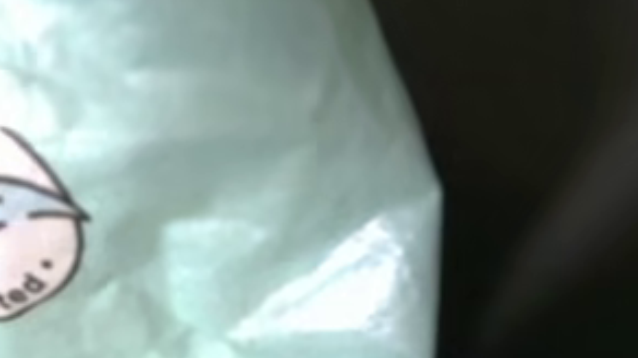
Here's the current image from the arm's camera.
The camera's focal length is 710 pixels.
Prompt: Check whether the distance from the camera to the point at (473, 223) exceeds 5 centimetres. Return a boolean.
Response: true

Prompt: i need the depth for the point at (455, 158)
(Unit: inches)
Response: 4.1

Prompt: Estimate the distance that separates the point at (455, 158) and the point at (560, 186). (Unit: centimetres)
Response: 1.5

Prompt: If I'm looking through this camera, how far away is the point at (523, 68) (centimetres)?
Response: 10.6

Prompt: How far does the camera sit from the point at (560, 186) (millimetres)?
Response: 107

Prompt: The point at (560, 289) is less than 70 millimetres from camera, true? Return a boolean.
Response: false

